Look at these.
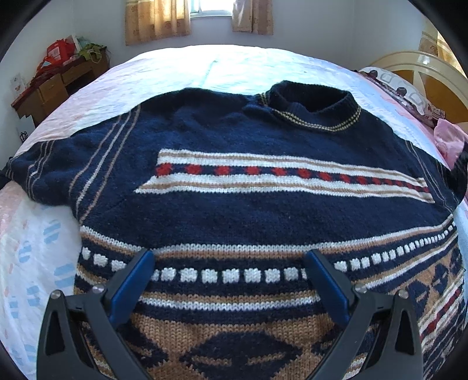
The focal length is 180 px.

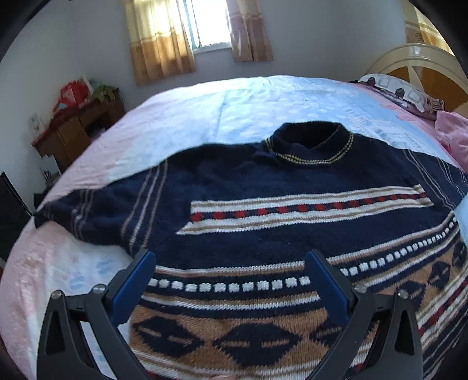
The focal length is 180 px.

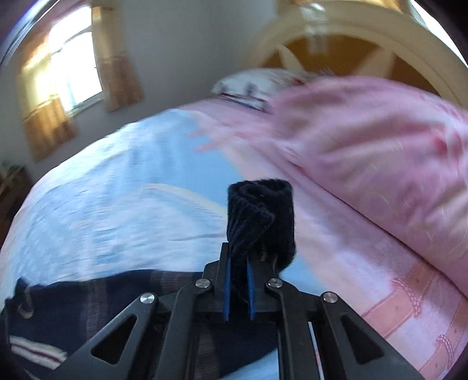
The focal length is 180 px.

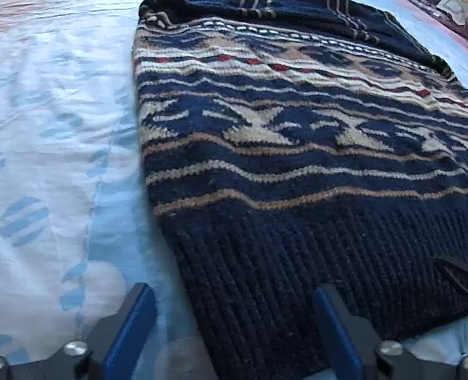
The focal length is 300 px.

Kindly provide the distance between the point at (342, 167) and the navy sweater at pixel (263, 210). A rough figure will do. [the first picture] 110 mm.
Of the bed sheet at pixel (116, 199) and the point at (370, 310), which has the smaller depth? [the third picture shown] The point at (370, 310).
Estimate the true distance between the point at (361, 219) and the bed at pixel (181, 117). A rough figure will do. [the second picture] 537 mm.
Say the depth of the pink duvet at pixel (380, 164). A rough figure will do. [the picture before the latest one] 162 mm.
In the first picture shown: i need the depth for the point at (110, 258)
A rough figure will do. 95 mm.
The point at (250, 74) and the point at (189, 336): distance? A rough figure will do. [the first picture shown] 469 mm.
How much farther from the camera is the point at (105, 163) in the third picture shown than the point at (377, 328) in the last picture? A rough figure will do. 382 mm.
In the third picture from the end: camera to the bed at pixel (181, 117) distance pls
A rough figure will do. 509 mm.
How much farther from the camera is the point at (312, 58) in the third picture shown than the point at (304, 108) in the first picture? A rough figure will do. 349 mm.
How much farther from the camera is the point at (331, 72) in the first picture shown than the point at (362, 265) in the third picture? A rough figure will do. 338 mm.
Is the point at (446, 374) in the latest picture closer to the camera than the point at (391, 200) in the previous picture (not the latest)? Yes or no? Yes.
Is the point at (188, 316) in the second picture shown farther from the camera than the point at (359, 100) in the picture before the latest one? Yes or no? No.
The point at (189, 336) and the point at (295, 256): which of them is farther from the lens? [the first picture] The point at (295, 256).
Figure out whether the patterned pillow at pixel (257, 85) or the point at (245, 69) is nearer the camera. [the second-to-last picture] The patterned pillow at pixel (257, 85).
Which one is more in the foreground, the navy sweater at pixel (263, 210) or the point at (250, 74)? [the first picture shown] The navy sweater at pixel (263, 210).
